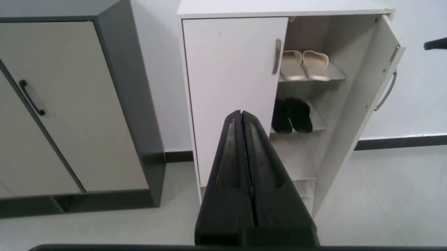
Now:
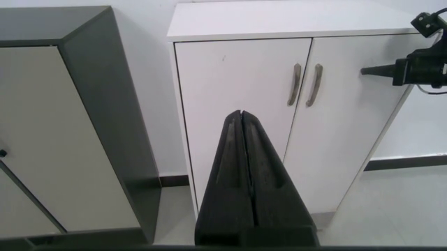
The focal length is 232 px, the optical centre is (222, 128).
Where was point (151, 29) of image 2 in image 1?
[160, 16]
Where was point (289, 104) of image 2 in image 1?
[273, 73]
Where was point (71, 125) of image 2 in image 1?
[99, 88]
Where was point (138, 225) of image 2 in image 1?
[147, 187]
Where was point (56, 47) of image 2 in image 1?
[92, 22]
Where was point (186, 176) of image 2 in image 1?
[191, 152]
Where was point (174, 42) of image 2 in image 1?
[182, 19]
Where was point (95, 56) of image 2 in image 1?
[117, 34]
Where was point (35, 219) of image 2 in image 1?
[61, 178]
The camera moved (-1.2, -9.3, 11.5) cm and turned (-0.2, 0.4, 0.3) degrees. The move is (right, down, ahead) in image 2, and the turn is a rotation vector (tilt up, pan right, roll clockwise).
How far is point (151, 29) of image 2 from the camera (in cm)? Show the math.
In image 1: (160, 16)
Lens distortion: small
Corrected for the turn = (160, 16) rotated by (0.2, -0.4, -0.3) degrees = (158, 15)
Disparity in y = 15 - 29 = -14 px
Pixels from centre = 15 - 128 = -113 px
Depth = (focal length · move down - pixels from centre · move ahead) / disparity = (232 · (-9.3) - (-113) · 11.5) / (-14) = (-2157.6 - (-1299.5)) / (-14) = -858.1 / (-14) = 61.3 cm
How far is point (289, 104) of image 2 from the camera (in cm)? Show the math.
In image 1: (273, 73)
Lens distortion: small
Corrected for the turn = (273, 73) rotated by (0.2, -0.4, -0.3) degrees = (271, 72)
Disparity in y = 72 - 104 = -32 px
Pixels from centre = 72 - 128 = -56 px
Depth = (focal length · move down - pixels from centre · move ahead) / disparity = (232 · (-9.3) - (-56) · 11.5) / (-32) = (-2157.6 - (-644)) / (-32) = -1513.6 / (-32) = 47.3 cm
